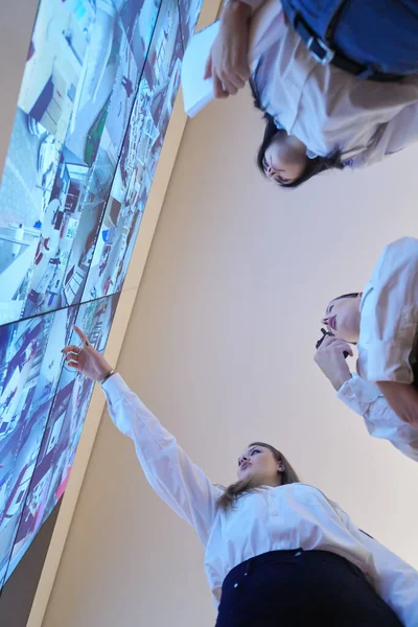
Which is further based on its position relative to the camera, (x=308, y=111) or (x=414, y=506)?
(x=414, y=506)

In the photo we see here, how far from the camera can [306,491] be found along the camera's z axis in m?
1.62

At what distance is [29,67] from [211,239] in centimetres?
200

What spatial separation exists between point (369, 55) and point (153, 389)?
2.10 m

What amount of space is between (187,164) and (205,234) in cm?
39

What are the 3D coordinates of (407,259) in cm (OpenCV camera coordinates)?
(40, -11, 100)

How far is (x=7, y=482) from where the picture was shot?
1.22 metres

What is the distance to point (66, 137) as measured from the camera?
35.9 inches

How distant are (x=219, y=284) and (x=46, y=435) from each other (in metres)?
1.37

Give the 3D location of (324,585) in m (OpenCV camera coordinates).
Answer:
(0.29, 0.69, 1.25)

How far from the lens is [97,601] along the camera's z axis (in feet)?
8.09

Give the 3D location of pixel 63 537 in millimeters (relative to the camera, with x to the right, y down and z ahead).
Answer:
(-725, 1115, 2441)

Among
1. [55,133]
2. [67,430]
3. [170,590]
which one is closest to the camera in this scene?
[55,133]

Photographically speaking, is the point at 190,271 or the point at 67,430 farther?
the point at 190,271

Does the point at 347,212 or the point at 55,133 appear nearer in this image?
the point at 55,133

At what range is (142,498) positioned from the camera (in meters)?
2.56

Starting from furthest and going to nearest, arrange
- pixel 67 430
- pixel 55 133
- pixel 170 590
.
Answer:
pixel 170 590, pixel 67 430, pixel 55 133

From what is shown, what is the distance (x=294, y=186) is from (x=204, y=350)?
4.99ft

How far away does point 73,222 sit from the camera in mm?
1118

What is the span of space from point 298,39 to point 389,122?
1.07 ft

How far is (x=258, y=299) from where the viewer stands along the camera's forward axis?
264 cm

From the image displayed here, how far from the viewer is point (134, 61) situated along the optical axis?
4.06ft

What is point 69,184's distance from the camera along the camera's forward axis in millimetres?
1013
